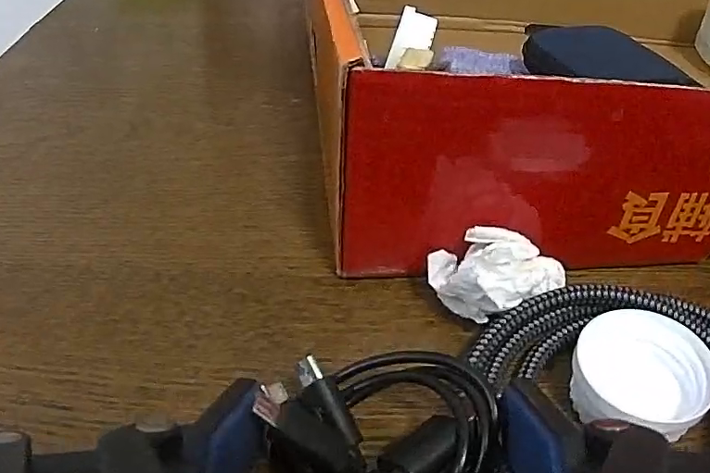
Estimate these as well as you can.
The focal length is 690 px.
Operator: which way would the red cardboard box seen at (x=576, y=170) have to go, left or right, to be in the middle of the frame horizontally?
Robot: left
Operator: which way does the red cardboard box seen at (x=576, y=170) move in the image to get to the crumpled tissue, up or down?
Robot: down
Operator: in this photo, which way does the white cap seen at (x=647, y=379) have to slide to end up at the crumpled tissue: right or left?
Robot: left
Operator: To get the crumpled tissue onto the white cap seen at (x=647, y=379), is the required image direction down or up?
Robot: down
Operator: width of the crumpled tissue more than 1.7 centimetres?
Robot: Yes
